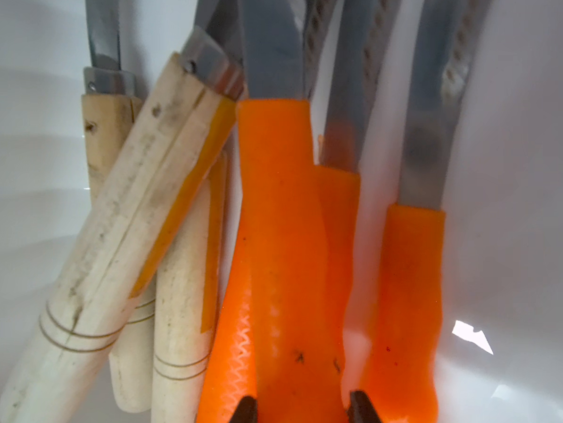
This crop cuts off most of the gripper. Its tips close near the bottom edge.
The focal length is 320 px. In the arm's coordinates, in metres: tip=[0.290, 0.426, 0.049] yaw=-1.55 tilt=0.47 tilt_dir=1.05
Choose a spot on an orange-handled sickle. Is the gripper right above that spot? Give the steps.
Orange-handled sickle: pixel (397, 379)
Where the gripper would land: (307, 414)
Offset right in the picture ≈ 0.023 m
Offset up in the picture ≈ 0.010 m
Picture right, in the arm's axes = (cos(yaw), sin(yaw)) = (cos(-1.55), sin(-1.55)) = (0.021, -1.000)
Picture up, in the arm's axes = (-sin(yaw), cos(yaw)) = (1.000, 0.021)
Move = offset right × picture right + offset up × picture up = 0.023 × (0.021, -1.000) + 0.010 × (1.000, 0.021) = (0.010, -0.023) m
Goal = tip + move = (0.290, 0.426) + (0.010, -0.023) = (0.300, 0.403) m
Length of the move = √(0.010² + (-0.023)²) = 0.025 m
Lined up (within 0.02 m)? 0.025 ≥ 0.02, so no
